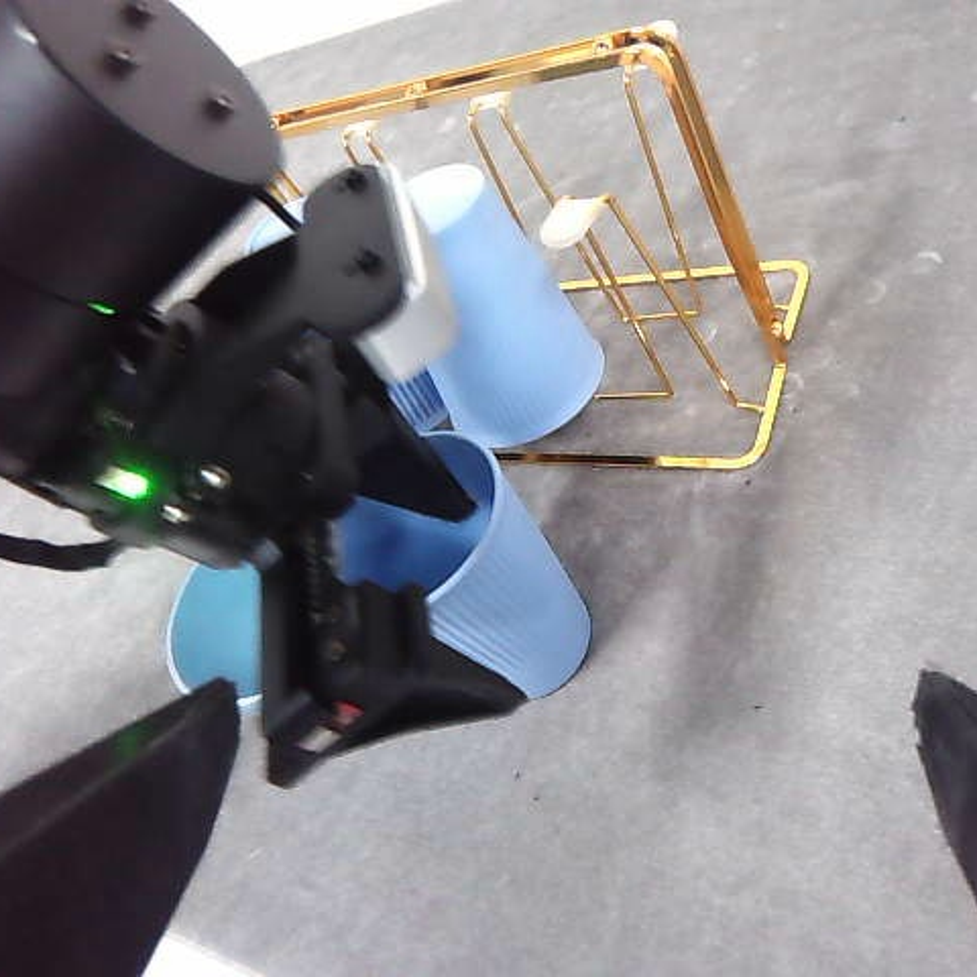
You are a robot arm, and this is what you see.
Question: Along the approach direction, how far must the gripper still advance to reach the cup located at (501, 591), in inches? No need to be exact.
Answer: 8 inches

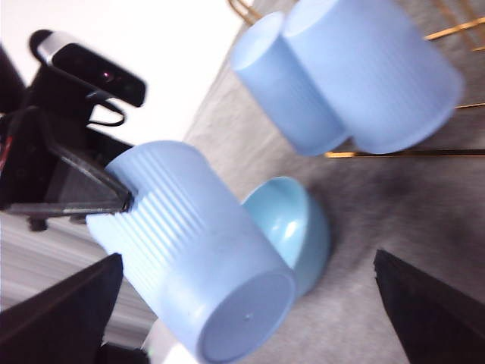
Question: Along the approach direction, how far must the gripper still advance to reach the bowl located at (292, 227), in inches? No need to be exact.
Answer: 8 inches

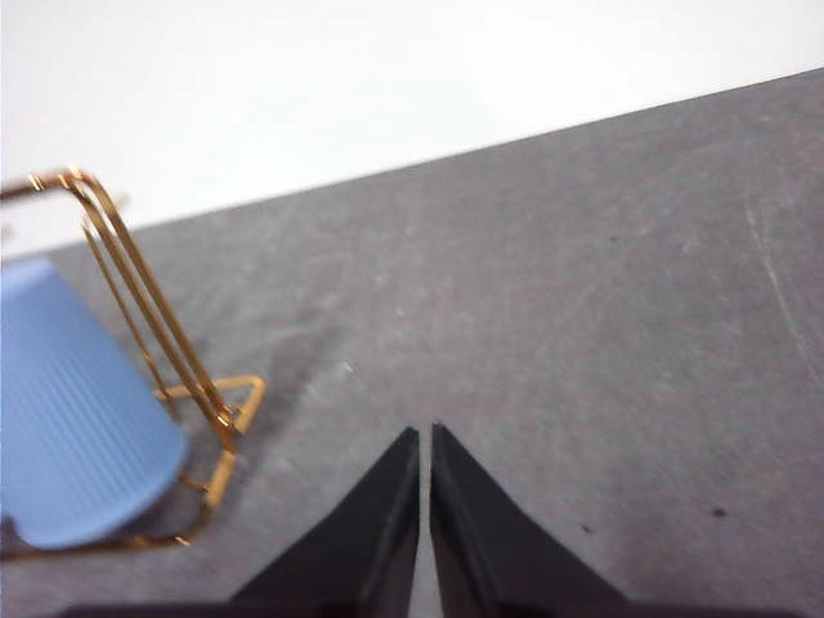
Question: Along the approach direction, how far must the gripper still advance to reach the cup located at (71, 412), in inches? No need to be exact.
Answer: 4 inches

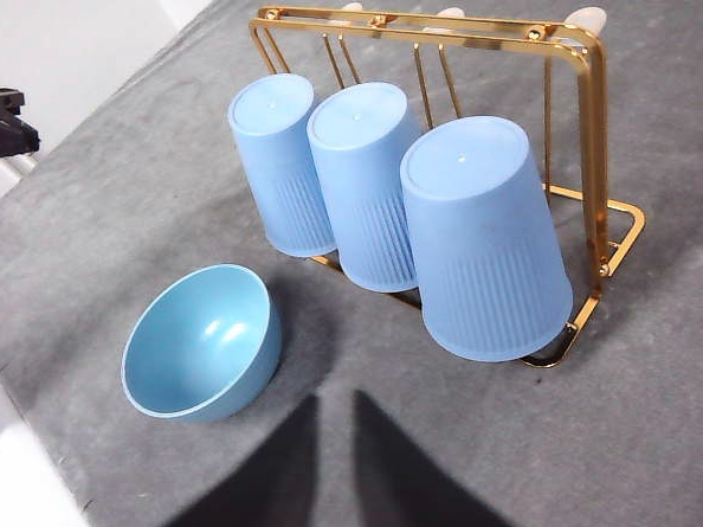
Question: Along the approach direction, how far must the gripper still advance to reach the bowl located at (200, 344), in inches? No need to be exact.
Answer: 11 inches

